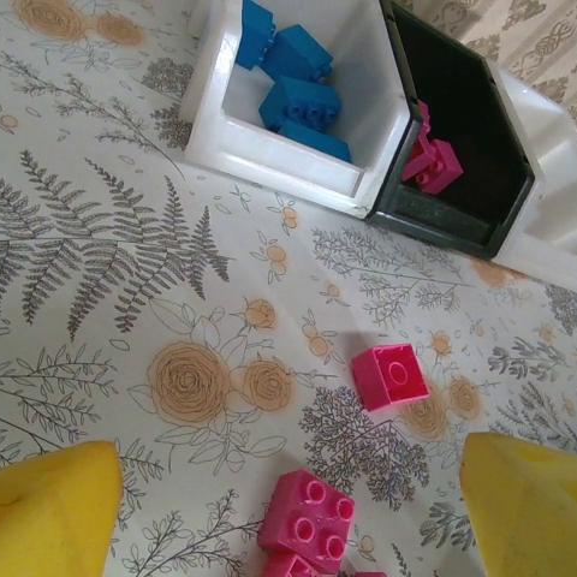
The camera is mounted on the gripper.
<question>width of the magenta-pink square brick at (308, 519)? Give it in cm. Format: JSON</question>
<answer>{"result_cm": 3.5}</answer>
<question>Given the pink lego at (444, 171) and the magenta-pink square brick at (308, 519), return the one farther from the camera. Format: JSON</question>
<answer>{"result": "pink lego"}</answer>
